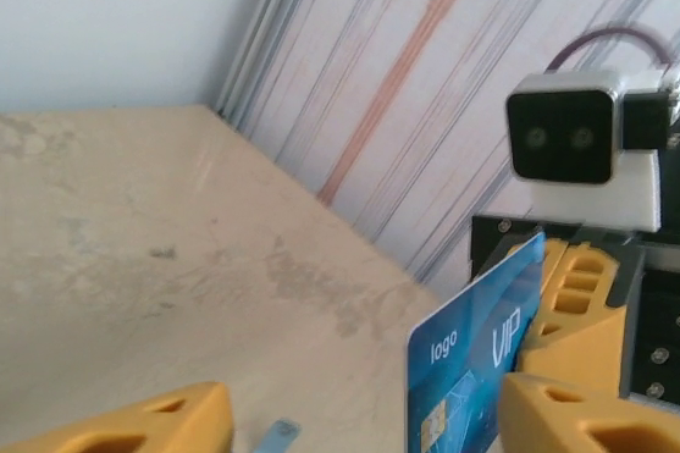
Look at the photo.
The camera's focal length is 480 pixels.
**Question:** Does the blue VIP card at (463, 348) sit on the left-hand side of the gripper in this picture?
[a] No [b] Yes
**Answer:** a

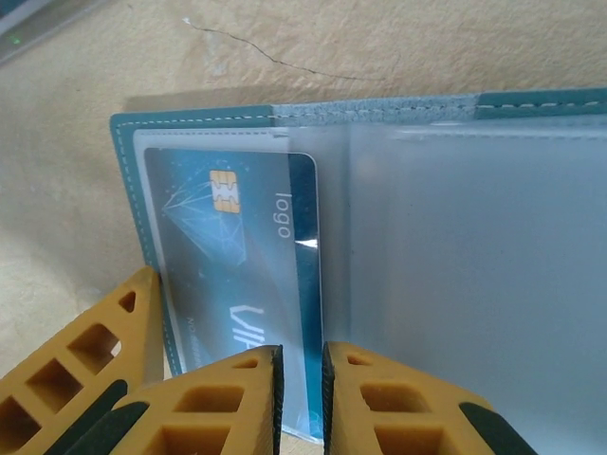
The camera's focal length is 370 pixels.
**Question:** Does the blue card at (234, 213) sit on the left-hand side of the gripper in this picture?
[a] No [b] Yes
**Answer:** b

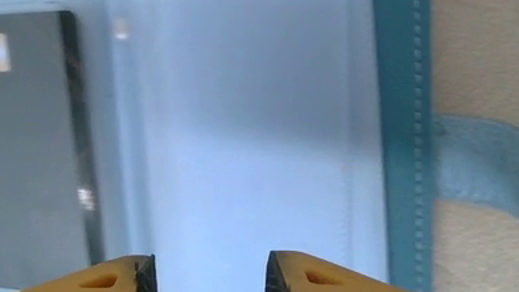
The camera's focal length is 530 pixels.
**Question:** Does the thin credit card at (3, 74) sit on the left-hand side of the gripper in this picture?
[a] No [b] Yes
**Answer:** b

